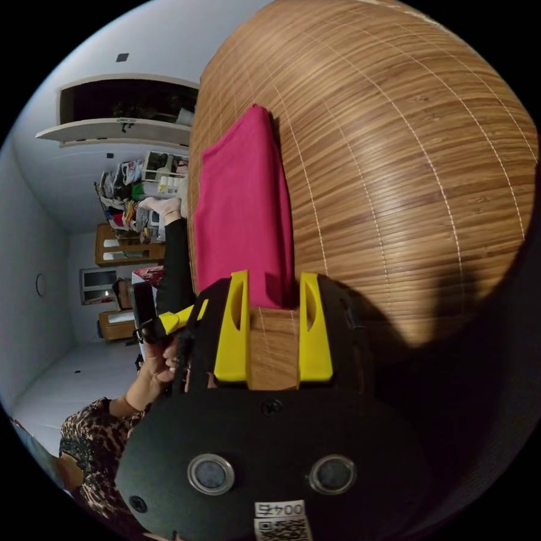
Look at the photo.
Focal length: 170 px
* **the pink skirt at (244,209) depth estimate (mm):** 283
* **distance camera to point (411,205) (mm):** 117
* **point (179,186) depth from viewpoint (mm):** 2308
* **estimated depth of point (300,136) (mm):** 201
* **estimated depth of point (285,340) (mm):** 255
